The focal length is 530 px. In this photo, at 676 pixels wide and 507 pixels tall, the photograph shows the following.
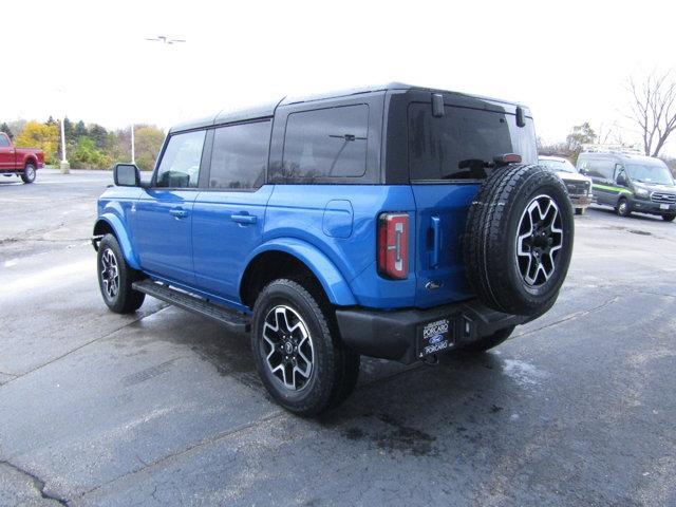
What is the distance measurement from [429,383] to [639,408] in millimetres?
1383

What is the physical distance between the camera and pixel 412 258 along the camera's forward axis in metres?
2.91

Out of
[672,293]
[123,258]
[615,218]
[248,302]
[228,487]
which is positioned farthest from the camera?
[615,218]

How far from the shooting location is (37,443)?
122 inches

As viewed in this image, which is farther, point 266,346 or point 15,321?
point 15,321

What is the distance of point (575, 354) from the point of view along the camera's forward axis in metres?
4.47

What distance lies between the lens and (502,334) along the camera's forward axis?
425 cm

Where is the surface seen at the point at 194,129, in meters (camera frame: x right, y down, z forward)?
(-1.23, -1.07, 4.54)

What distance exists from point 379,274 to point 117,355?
2723mm

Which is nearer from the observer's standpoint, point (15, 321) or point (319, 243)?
point (319, 243)

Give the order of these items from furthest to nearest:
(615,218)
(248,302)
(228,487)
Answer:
1. (615,218)
2. (248,302)
3. (228,487)

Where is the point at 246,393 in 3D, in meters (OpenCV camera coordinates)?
(-0.64, 0.98, 3.71)

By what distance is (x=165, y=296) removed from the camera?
4.63 metres

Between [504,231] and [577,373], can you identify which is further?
[577,373]

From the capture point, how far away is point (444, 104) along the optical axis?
3.14 metres

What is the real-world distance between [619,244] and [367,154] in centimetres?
1034

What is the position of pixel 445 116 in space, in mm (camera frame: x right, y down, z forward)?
(639, -816, 3156)

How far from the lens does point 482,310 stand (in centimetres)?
325

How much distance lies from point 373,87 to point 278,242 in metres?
1.10

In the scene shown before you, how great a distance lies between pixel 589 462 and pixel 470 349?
5.48 feet

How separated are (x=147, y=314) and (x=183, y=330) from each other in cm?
76

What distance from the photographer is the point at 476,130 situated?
338 centimetres

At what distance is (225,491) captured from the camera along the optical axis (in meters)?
2.64
